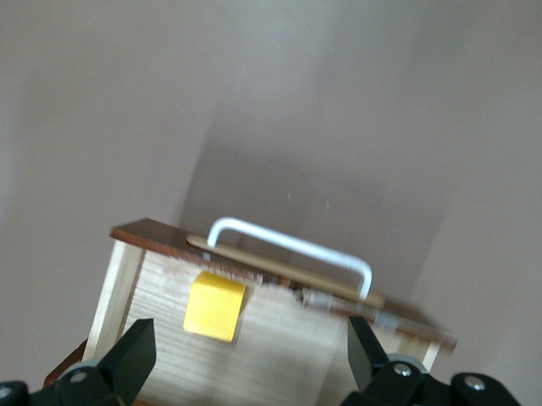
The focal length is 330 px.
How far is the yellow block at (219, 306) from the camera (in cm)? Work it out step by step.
Actual size ≈ 4.9 cm
Opposite edges: (189, 299), (239, 312)
Size in pixels = √((239 − 189)² + (312 − 299)²) = 52 px
Distance from the camera = focal length × actual size ÷ size in pixels = 330 × 4.9 ÷ 52 = 31.1 cm
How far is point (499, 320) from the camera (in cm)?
48.3
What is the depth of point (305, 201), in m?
0.465
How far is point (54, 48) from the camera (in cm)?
44.0
